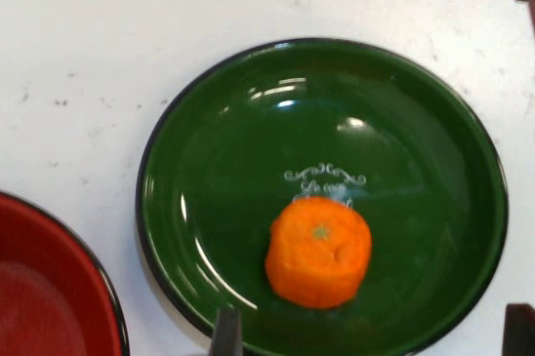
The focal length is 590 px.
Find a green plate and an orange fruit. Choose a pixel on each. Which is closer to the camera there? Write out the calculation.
Green plate: pixel (416, 123), depth ≈ 40.1 cm
Orange fruit: pixel (319, 251), depth ≈ 32.6 cm
Compare the depths: 32.6 < 40.1
Closer: orange fruit
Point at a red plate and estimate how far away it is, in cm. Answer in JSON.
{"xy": [36, 349], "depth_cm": 35.1}
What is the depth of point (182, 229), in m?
0.37
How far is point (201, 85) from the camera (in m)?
0.39
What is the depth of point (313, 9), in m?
0.45
